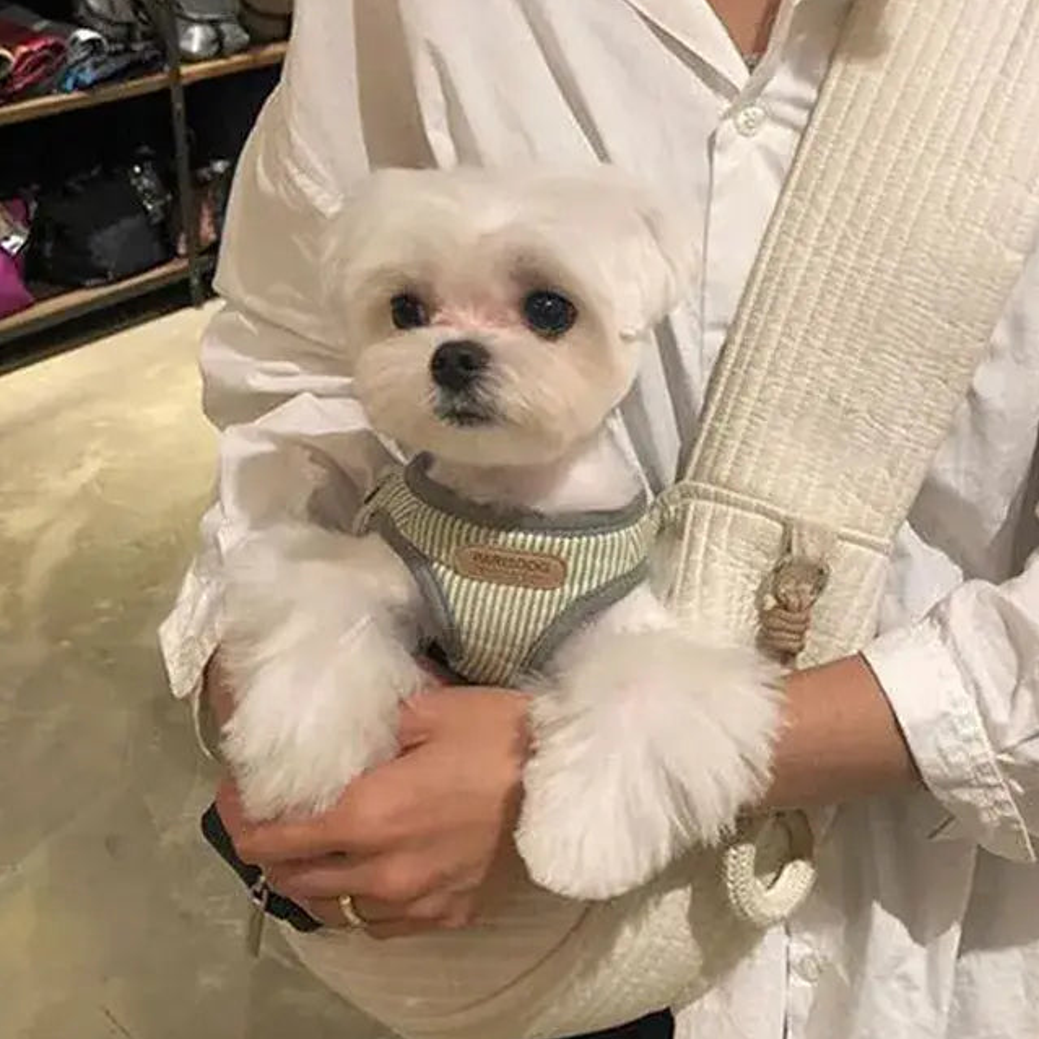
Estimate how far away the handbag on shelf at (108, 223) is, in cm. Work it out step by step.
Endpoints: (27, 245), (173, 245)
Real size ≈ 30.4 cm
Size in pixels = 173 - 27 = 146 px
Focal length ≈ 1660 px
Distance = focal length × real size / size in pixels = 1660 × 30.4 / 146 = 345.6 cm
